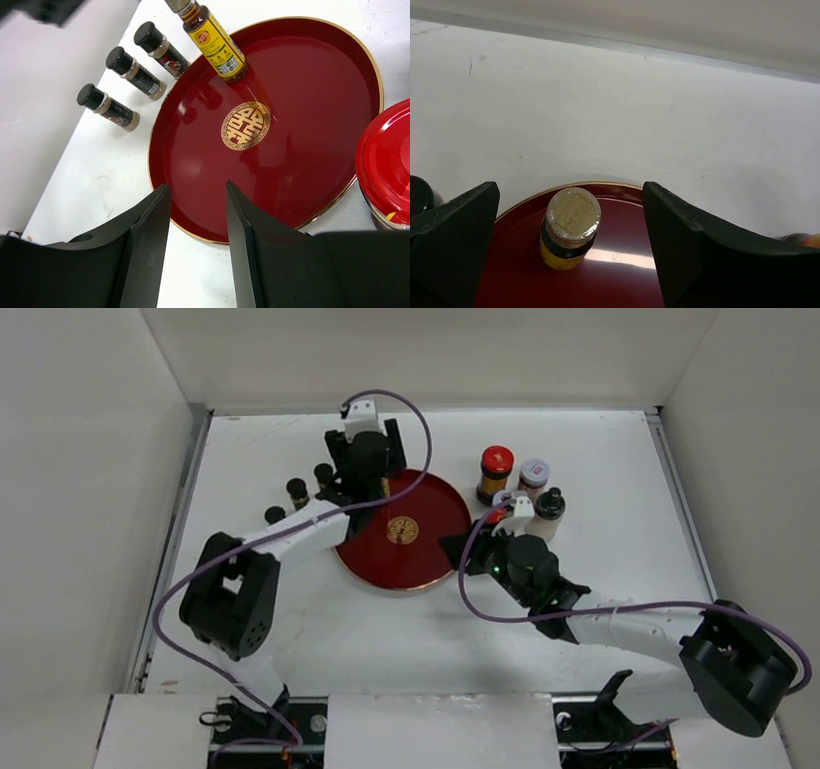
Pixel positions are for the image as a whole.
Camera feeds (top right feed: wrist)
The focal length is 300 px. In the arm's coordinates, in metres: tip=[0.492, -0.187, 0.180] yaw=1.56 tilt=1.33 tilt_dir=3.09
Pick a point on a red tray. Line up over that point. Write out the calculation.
Red tray: at (517, 274)
Going straight down, the gripper lands at: (567, 192)
Offset right in the image ≈ -0.031 m
Offset up in the image ≈ -0.030 m
Image right, in the arm's axes = (cos(yaw), sin(yaw)) = (cos(1.56), sin(1.56)) = (0.011, 1.000)
Image up, in the arm's axes = (-sin(yaw), cos(yaw)) = (-1.000, 0.011)
Move = offset right · image right + offset up · image up = -0.031 · (0.011, 1.000) + (-0.030) · (-1.000, 0.011) = (0.030, -0.031) m
New position = tip + move = (0.492, -0.187) + (0.030, -0.031) = (0.522, -0.218) m
Distance to move = √(0.030² + (-0.031)²) = 0.043 m
Already lined up (within 0.02 m)? 0.043 ≥ 0.02, so no
